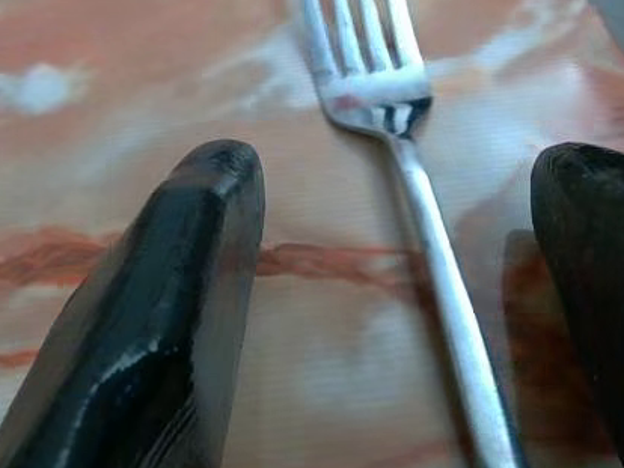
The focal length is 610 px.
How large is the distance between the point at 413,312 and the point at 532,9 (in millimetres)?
83

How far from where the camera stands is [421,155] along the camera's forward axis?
0.376 feet

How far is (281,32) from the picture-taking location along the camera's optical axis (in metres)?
0.140

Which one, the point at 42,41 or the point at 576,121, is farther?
the point at 42,41

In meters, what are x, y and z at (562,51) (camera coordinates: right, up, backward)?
(0.053, 0.039, -0.127)

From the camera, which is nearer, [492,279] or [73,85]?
[492,279]

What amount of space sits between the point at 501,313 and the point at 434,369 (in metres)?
0.014

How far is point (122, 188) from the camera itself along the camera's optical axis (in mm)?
117

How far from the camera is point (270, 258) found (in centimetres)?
10.5

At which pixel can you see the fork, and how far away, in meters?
[407, 176], 0.110 meters

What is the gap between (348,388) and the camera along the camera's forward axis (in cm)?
9.1

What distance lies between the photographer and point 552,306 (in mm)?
95

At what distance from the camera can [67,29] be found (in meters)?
0.149

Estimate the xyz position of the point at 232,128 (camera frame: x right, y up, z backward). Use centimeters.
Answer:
(-1.7, 2.2, -12.4)

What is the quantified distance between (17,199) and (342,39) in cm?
7.7

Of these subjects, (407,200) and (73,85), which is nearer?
(407,200)

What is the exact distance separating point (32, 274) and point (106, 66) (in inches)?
2.21

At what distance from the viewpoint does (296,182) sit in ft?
0.374
